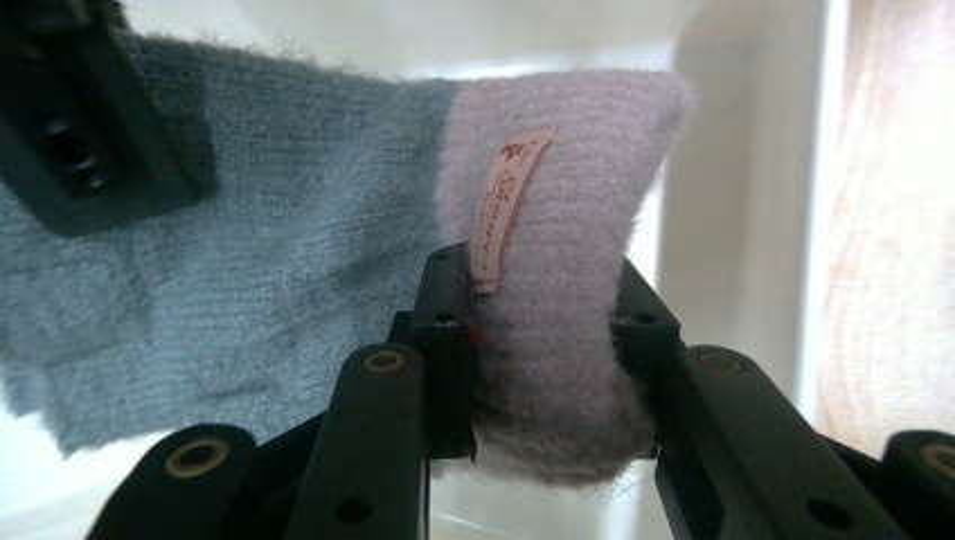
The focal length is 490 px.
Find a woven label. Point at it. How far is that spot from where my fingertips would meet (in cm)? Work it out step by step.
Where the fingertips would meet: pixel (519, 302), depth: about 11.4 cm
Woven label: pixel (505, 212), depth: about 9.3 cm
Forward = object depth - fingertip depth = 9.3 - 11.4 = -2.1 cm
Right of the fingertips: about -0.4 cm
Down from the fingertips: about -1.8 cm
Distance = sqrt(forward^2 + right^2 + down^2) = sqrt((-2.1)^2 + (-0.4)^2 + (-1.8)^2) = 2.8 cm
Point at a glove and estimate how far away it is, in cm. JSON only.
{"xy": [338, 259], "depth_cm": 12.2}
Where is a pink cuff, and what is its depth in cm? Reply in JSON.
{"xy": [564, 280], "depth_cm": 8.5}
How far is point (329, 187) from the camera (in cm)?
12.1
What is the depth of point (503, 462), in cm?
8.8
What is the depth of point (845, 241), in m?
0.16
